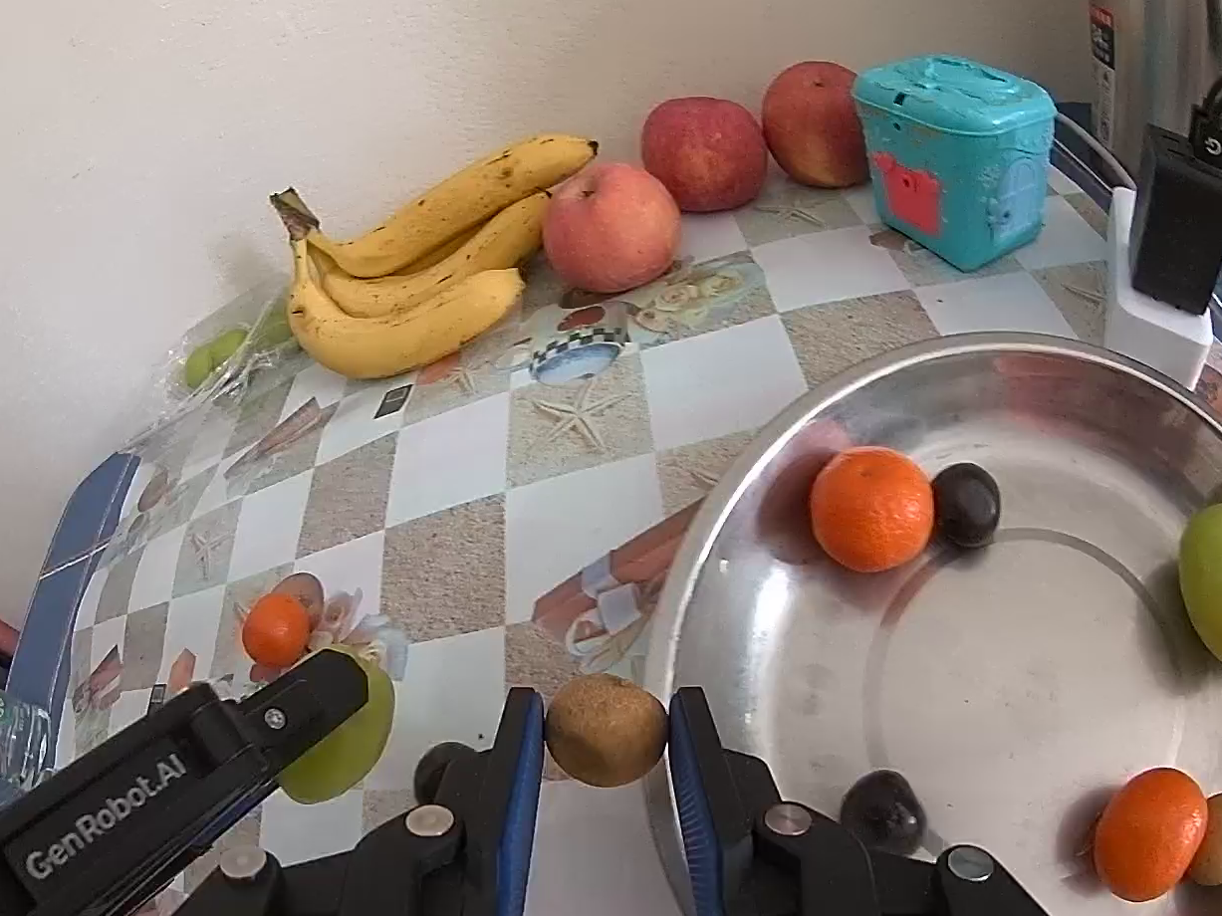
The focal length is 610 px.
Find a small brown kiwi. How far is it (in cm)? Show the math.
Position in the image: (607, 730)
Edge pixels: (606, 673), (606, 788)
Size in pixels = 788 - 673 = 115 px
Real size: about 2.3 cm
Depth = focal length * real size / size in pixels = 610 * 2.3 / 115 = 12.2 cm
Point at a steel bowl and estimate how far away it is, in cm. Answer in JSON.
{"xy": [1000, 356], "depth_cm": 17.1}
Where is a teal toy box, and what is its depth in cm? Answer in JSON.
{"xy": [956, 159], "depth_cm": 18.1}
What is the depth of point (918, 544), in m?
0.166
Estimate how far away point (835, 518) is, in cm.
17.4
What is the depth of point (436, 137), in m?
0.346
